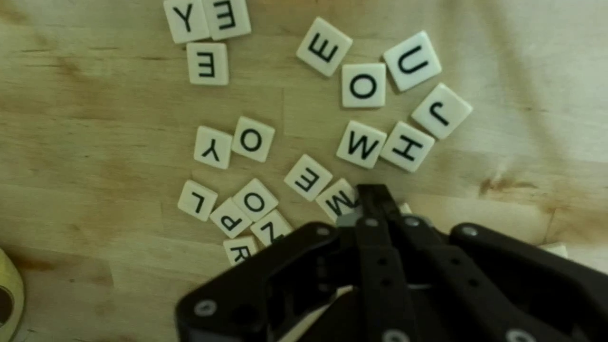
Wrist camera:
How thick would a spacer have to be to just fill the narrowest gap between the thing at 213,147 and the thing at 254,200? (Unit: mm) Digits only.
13

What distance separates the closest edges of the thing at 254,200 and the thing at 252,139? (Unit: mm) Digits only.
11

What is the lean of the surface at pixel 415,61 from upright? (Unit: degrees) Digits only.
90

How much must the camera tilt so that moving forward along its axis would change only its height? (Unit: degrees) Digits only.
24

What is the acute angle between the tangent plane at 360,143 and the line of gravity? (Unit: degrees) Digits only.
89

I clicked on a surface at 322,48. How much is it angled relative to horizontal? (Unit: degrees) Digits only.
1

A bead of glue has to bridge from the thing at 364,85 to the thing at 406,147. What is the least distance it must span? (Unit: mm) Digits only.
11

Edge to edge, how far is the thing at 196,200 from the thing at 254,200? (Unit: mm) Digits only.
10

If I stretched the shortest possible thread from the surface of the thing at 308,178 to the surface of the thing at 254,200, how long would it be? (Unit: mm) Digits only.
11

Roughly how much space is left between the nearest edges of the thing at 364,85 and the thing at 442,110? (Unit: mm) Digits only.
14

